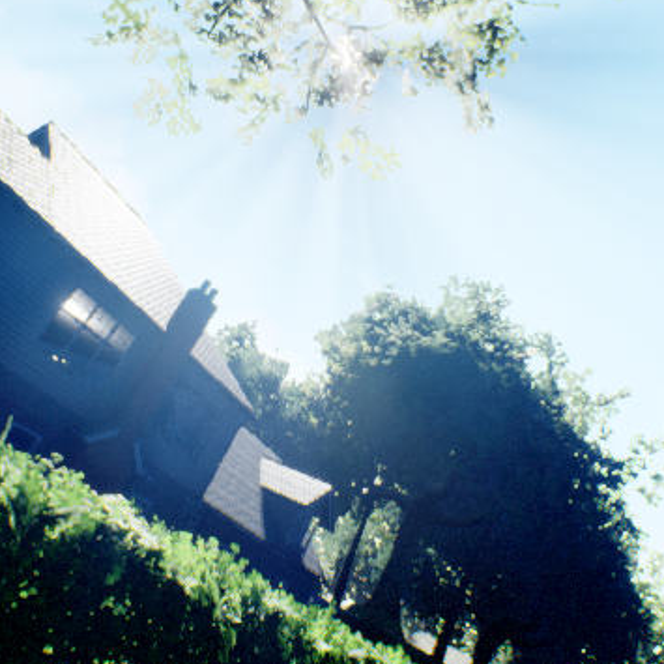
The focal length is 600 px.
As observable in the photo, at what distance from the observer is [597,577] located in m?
61.6

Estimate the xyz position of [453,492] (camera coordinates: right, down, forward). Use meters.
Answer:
(10.17, 13.40, 54.35)

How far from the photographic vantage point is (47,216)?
14784 mm

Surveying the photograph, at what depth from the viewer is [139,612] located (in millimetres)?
6762

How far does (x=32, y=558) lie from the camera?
549 centimetres

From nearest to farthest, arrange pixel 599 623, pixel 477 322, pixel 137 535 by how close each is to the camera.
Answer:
pixel 137 535 → pixel 477 322 → pixel 599 623

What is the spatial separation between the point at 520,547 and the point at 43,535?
56.3 meters

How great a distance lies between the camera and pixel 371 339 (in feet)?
199

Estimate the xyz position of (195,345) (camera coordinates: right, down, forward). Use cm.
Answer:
(-446, 37, 1932)

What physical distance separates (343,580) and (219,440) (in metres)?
34.8

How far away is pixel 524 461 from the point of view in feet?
141

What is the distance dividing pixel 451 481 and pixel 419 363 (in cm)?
1231

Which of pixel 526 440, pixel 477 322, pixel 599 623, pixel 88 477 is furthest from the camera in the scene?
pixel 599 623

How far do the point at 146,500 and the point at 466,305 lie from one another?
126 feet

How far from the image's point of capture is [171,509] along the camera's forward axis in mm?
20658

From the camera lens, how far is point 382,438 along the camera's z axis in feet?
187

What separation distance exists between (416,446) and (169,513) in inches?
1309

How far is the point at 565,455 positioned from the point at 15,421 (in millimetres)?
33505

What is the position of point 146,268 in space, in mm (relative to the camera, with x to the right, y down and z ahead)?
(-6490, -2249, 20343)

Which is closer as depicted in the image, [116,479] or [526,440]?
[116,479]

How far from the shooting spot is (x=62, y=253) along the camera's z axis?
15411 mm

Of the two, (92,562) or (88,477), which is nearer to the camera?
(92,562)

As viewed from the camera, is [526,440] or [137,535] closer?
[137,535]
